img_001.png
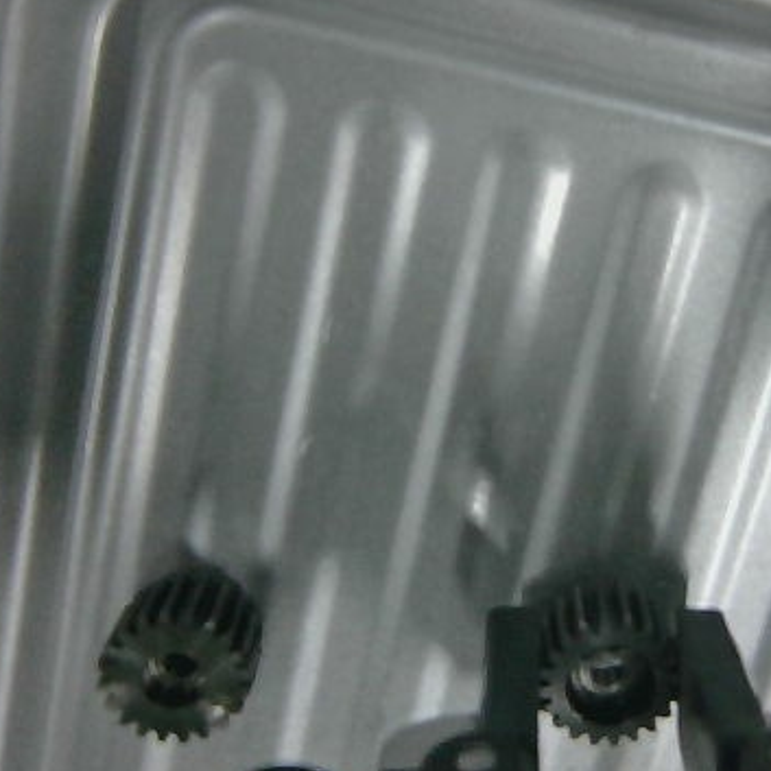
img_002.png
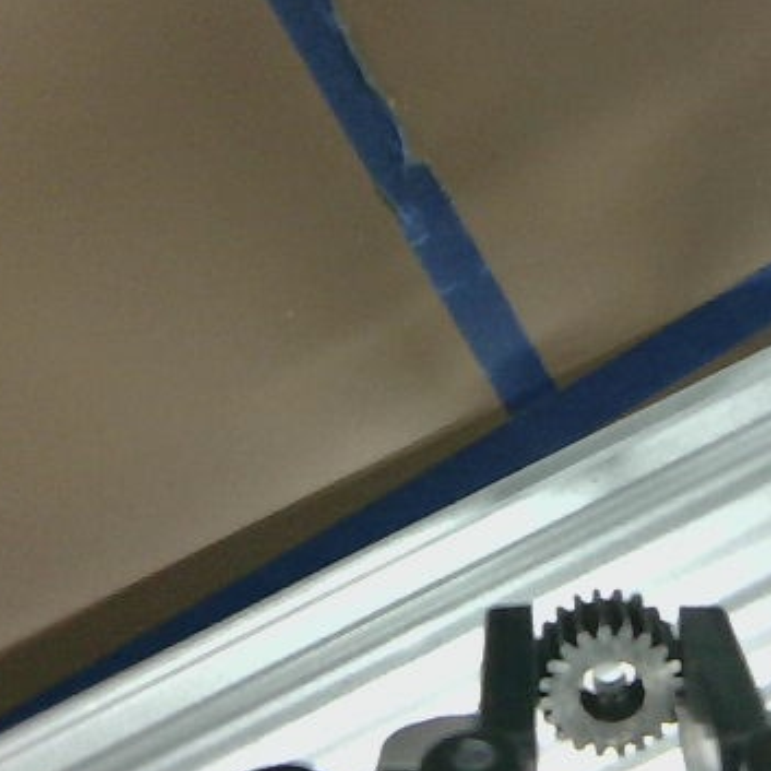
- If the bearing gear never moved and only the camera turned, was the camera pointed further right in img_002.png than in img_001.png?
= no
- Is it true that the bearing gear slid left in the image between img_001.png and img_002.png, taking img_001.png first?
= no
